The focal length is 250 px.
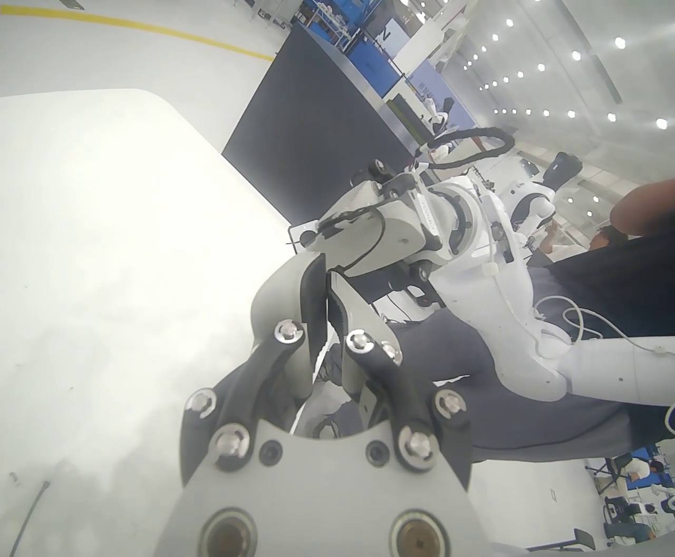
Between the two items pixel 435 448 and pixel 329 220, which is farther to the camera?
pixel 329 220

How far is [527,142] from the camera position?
17.690ft

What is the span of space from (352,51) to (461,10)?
2.567 m

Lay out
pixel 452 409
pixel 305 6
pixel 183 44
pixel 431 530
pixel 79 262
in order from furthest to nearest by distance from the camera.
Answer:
1. pixel 305 6
2. pixel 183 44
3. pixel 79 262
4. pixel 452 409
5. pixel 431 530

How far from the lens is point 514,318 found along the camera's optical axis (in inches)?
11.88

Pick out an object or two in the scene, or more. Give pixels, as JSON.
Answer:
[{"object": "short thin black strip", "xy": [31, 509]}]

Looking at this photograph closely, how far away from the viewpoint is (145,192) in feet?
1.199

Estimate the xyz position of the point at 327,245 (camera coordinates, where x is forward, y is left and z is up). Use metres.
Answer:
(0.130, 0.000, 0.017)

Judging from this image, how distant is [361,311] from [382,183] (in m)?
0.099

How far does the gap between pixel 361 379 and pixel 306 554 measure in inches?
1.83

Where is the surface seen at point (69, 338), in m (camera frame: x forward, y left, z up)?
(0.231, 0.254, -0.059)

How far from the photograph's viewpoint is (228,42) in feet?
8.580

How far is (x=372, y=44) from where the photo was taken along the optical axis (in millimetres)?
4365

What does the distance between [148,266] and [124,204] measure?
100mm

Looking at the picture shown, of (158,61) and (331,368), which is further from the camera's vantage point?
(158,61)

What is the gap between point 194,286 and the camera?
346mm

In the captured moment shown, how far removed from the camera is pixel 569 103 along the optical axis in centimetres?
432.1

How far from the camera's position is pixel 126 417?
0.762 feet
